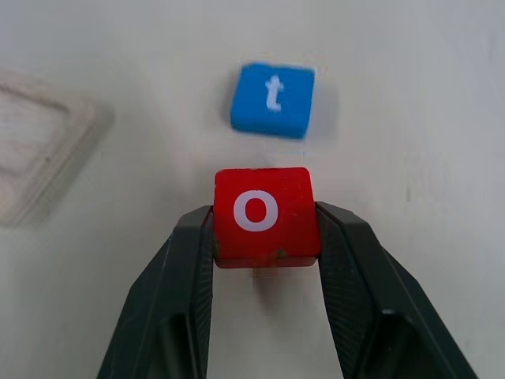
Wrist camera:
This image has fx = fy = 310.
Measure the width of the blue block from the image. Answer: about 3.1 centimeters
